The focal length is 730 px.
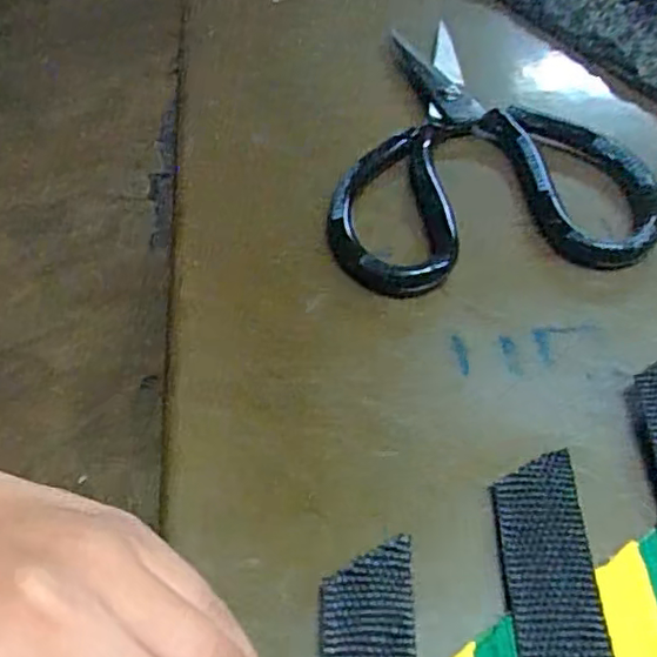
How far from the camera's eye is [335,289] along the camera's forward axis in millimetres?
282

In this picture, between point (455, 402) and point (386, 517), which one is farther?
point (455, 402)

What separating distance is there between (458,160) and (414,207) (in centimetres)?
3.4

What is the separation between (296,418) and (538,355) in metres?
0.090

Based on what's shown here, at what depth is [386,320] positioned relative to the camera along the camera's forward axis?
0.900 ft

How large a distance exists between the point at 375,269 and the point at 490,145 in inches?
3.65

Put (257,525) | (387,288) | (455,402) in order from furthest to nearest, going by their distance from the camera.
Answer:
(387,288) > (455,402) > (257,525)

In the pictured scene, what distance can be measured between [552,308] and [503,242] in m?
0.037

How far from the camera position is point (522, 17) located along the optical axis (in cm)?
38.6

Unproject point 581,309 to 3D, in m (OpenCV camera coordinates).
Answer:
(0.094, -0.007, 0.274)

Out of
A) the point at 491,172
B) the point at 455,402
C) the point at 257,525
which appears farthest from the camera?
the point at 491,172

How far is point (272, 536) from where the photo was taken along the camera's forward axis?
0.223 m

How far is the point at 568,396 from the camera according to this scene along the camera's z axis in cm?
25.1

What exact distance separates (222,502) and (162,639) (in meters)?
0.072

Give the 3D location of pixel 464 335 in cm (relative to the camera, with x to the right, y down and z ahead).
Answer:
(5.0, 0.3, 26.9)

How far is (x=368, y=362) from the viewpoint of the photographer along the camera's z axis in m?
0.264

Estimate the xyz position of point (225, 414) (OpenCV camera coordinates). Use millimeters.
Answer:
(-36, 30, 252)

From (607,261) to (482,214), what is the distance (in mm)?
54

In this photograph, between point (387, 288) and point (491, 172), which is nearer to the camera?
point (387, 288)

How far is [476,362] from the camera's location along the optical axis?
0.862 ft

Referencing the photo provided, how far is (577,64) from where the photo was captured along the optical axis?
363 millimetres

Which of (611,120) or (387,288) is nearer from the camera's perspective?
(387,288)

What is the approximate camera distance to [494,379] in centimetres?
25.7
